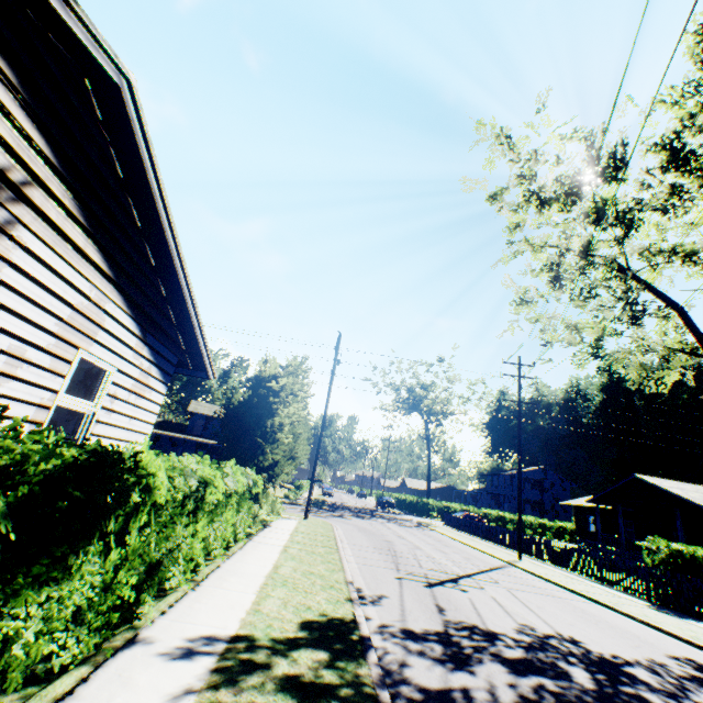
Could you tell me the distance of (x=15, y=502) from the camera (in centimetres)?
265

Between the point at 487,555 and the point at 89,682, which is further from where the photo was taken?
the point at 487,555

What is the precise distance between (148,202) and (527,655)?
10.4m

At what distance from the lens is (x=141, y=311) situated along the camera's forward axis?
263 inches

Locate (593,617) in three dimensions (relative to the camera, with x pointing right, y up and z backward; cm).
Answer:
(687, -755, -997)

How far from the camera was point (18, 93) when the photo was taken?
377cm

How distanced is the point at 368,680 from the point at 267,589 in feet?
11.3

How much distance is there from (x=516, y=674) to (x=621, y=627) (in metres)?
6.47

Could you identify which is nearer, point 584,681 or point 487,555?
point 584,681

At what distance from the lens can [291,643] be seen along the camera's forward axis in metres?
5.08

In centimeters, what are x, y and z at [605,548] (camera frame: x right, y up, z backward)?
(2121, -1644, -2931)

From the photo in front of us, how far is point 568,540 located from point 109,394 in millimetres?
58547

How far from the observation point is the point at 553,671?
591 centimetres

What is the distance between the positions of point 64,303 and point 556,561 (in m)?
24.4

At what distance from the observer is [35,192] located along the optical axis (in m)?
4.16

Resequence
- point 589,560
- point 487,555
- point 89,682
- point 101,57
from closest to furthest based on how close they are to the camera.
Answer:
point 89,682 → point 101,57 → point 589,560 → point 487,555

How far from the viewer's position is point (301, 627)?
5652 millimetres

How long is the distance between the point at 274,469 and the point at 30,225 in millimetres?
11203

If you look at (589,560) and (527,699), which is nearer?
(527,699)

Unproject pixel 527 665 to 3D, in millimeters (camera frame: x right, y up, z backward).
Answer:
(3009, -5353, -6000)

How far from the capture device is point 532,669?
5.86m

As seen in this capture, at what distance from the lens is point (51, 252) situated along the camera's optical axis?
14.8 feet

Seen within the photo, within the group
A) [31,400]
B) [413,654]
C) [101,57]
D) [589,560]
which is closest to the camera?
[101,57]
